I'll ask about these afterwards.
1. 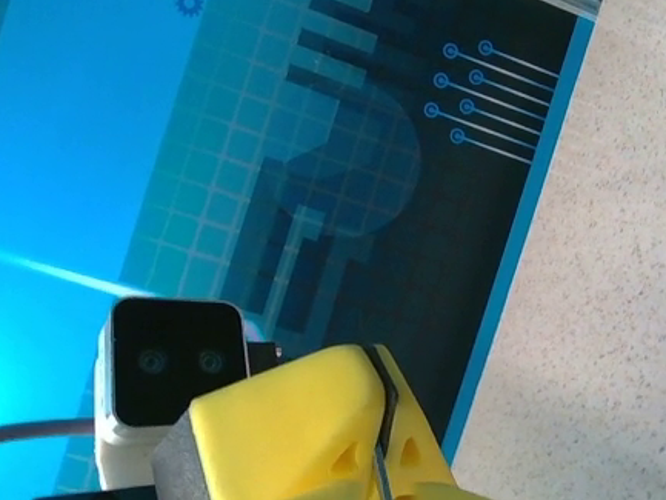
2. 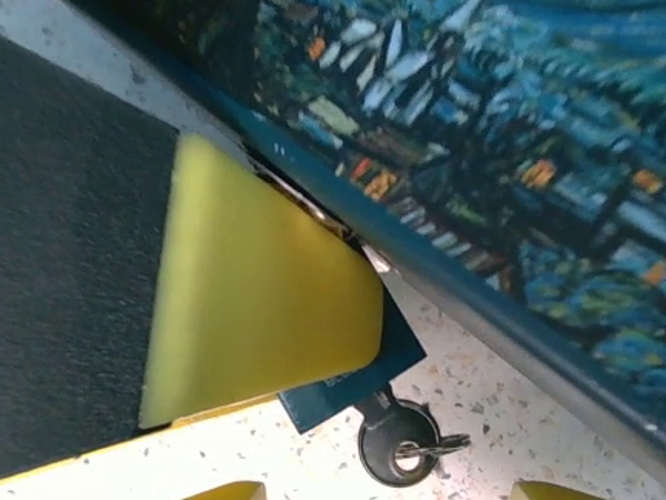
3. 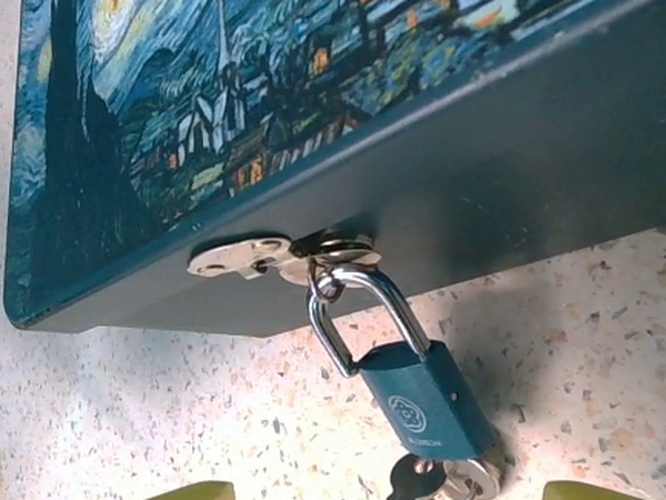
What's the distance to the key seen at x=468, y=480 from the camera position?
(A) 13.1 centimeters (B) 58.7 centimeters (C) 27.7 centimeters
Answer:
(A)
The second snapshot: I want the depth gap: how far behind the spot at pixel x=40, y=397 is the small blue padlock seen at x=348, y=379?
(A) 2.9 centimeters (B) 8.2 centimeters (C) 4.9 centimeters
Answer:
(A)
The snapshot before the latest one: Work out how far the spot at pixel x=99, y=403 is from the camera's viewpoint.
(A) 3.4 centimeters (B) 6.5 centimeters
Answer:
(B)
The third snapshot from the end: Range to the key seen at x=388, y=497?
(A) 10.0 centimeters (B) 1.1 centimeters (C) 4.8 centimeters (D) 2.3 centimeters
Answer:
(A)
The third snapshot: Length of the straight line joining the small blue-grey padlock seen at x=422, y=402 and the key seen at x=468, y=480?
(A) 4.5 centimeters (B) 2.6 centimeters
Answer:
(B)
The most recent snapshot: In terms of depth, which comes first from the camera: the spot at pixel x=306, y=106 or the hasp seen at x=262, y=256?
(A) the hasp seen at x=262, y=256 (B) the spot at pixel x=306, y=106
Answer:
(B)
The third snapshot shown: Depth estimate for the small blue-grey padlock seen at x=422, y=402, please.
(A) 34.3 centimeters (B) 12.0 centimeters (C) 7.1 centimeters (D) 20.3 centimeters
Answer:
(B)
